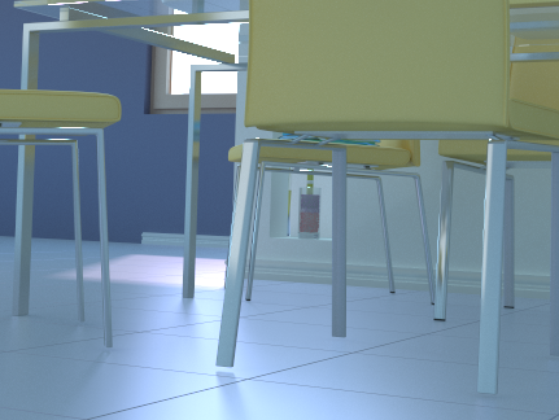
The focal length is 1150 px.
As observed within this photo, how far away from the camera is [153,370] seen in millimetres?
1518

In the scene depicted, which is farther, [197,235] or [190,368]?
[197,235]

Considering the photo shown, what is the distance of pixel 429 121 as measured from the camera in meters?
1.47

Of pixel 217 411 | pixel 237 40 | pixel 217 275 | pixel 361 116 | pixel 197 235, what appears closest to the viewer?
pixel 217 411

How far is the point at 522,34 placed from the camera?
7.51 ft

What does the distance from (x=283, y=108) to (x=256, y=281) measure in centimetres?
188

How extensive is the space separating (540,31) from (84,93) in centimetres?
99

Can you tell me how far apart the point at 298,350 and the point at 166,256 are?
3146 mm

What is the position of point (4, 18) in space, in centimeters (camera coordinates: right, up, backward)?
(-164, 114, -673)

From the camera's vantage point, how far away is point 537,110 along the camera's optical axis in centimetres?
160

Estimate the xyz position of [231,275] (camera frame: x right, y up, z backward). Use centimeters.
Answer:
(-7, -9, -156)

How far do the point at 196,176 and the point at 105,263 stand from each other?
1057mm

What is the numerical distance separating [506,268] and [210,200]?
3485 mm

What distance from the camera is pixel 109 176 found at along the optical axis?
6392 millimetres

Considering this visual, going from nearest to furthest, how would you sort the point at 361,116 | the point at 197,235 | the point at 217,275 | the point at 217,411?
the point at 217,411
the point at 361,116
the point at 217,275
the point at 197,235

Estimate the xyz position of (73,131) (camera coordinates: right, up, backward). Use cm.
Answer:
(-30, 12, -167)

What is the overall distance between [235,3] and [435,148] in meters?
1.38

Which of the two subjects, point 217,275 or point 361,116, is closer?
point 361,116

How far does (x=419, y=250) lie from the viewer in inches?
130

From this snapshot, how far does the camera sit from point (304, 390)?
4.59 feet

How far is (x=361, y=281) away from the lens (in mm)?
3358

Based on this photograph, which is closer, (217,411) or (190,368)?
(217,411)

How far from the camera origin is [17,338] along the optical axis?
1794mm
